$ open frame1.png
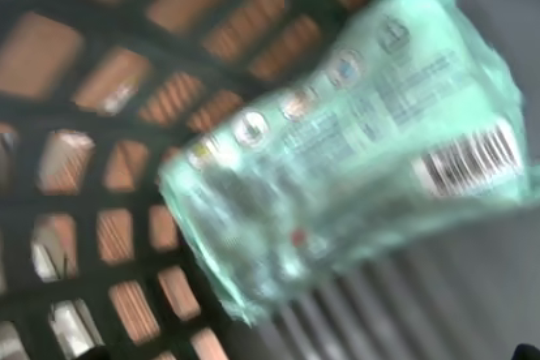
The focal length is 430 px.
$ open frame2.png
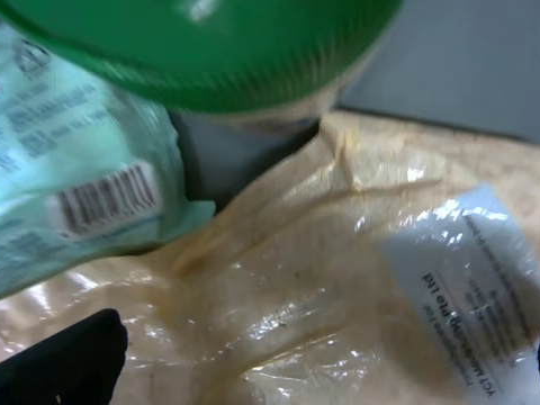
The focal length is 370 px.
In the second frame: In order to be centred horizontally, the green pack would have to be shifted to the right.
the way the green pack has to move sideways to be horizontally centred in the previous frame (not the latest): left.
